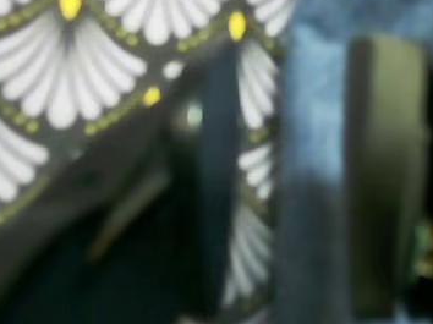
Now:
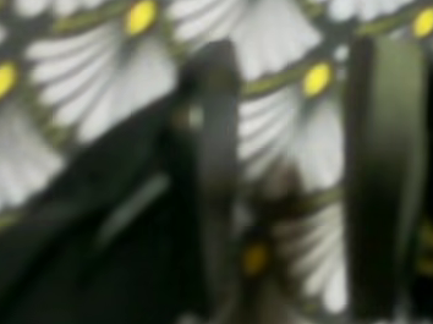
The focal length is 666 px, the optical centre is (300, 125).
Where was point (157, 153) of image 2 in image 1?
on the gripper
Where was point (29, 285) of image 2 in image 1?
on the gripper
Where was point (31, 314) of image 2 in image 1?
on the gripper
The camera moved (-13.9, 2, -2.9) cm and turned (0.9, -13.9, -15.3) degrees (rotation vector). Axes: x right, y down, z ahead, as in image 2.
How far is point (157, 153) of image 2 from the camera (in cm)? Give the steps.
In image 1: it moves with the camera, so can't triangulate
Depth by eye ≈ 9.3 cm
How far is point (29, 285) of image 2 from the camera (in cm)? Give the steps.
In image 1: it moves with the camera, so can't triangulate
Depth by eye ≈ 6.9 cm
